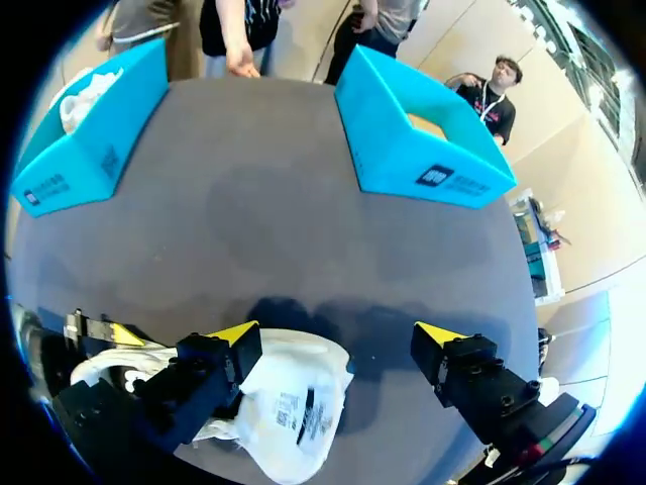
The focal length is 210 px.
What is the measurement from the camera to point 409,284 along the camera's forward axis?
30.6 centimetres

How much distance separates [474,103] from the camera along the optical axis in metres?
0.961

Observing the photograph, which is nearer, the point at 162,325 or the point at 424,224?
the point at 162,325

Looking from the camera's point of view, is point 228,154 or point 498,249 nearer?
point 228,154

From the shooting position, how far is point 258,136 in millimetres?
295

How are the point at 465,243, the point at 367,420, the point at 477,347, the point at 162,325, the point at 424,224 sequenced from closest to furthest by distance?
1. the point at 477,347
2. the point at 162,325
3. the point at 367,420
4. the point at 424,224
5. the point at 465,243

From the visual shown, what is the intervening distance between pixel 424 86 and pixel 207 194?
54.4 cm

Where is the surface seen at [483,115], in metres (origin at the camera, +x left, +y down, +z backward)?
(-0.992, -0.899, -0.972)

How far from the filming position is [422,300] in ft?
1.002

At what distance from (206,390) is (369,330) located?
23.3 cm

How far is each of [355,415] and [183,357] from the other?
9.58 inches

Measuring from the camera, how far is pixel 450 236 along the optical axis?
0.379 m

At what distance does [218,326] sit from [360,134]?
0.343 metres

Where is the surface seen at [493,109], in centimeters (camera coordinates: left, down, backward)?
(-103.7, -92.5, -89.8)

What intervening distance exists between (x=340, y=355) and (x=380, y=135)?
0.279m

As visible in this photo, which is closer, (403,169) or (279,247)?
(279,247)

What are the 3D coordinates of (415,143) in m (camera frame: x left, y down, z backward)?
(-0.097, -0.130, -0.230)

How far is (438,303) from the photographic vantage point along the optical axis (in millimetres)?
316

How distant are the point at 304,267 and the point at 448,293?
253mm

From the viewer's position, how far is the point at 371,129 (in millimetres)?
281

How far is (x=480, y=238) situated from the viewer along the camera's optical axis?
0.427 metres

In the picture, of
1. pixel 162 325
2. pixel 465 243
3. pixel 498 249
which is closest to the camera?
pixel 162 325

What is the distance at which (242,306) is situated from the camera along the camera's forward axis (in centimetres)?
21.6
